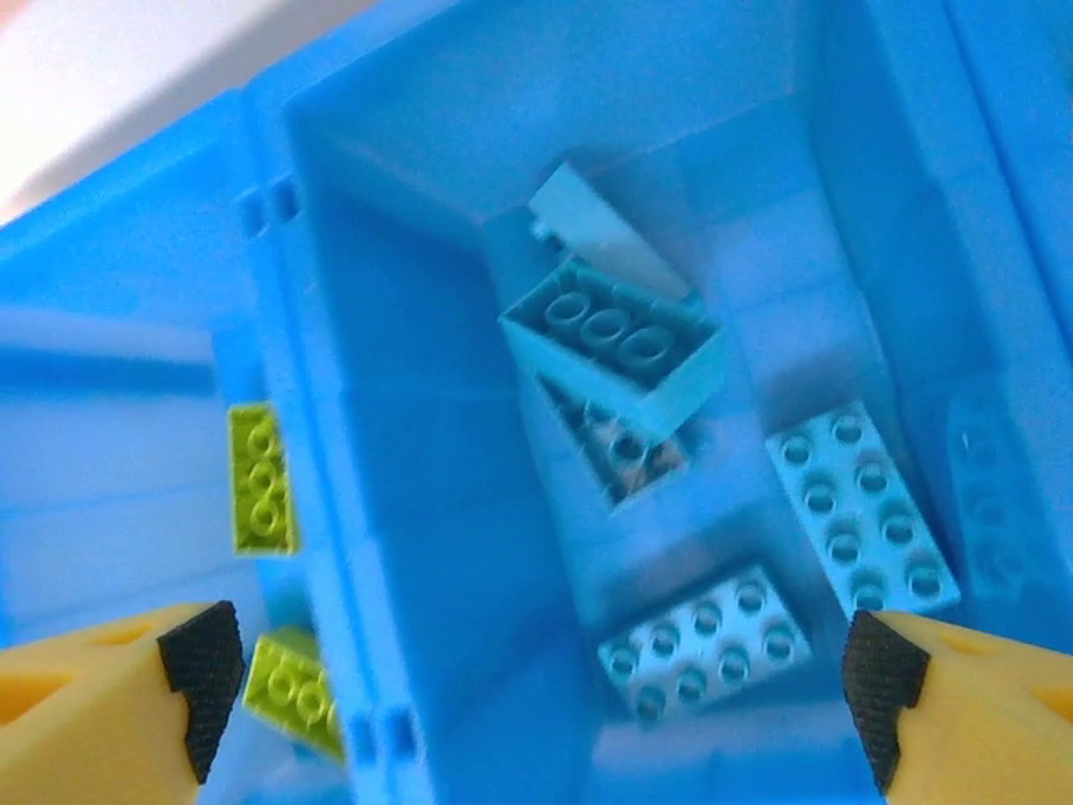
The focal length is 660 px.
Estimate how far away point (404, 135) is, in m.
0.19
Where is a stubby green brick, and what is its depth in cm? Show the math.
Pixel: (262, 502)
Edges: (259, 404), (266, 553)
Span in the image = √((266 - 259)² + (553 - 404)²) = 149 px
Physical span ≈ 6.4 cm
Distance from the camera = focal length · physical span / span in the image = 660 · 6.4 / 149 = 28.3 cm
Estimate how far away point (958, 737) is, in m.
0.07
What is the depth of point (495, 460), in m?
0.22
